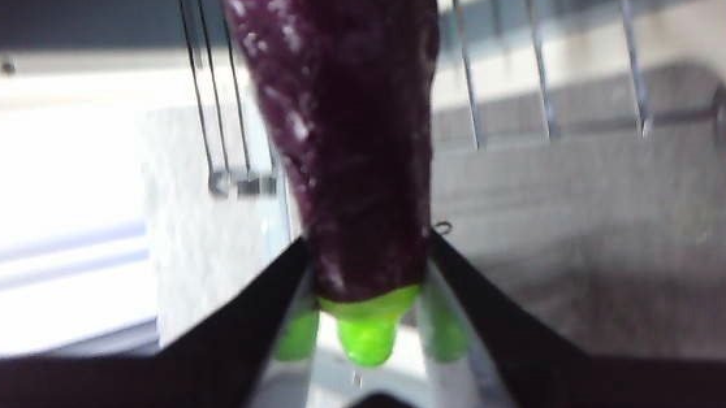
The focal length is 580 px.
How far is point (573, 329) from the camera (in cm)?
23.2
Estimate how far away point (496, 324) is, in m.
0.089
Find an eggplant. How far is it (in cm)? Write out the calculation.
Position in the image: (324, 81)
Opposite edges: (249, 69), (436, 8)
Size in pixels = sqrt((436 - 249)^2 + (69 - 8)^2) = 197 px
True size ≈ 3.3 cm
Distance = focal length * true size / size in pixels = 580 * 3.3 / 197 = 9.7 cm
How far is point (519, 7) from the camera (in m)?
0.196
